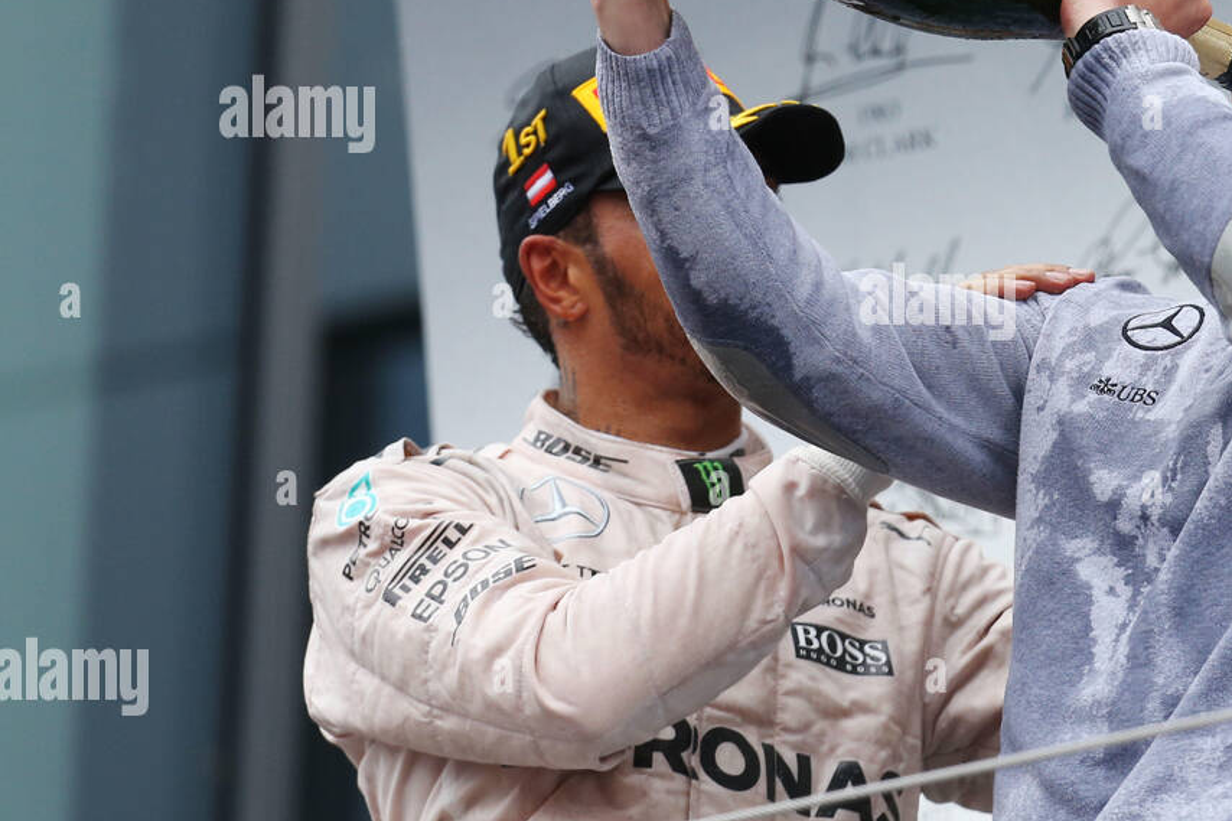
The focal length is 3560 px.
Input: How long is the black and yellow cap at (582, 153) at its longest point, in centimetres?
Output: Around 28.9 centimetres
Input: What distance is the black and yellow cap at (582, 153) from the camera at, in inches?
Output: Around 117.8 inches
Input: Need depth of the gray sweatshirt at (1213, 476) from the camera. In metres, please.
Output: Around 2.425 metres
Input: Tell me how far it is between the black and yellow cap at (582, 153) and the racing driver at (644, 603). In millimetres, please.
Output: Around 550 millimetres
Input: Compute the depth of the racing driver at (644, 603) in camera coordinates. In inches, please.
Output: Around 101.5 inches
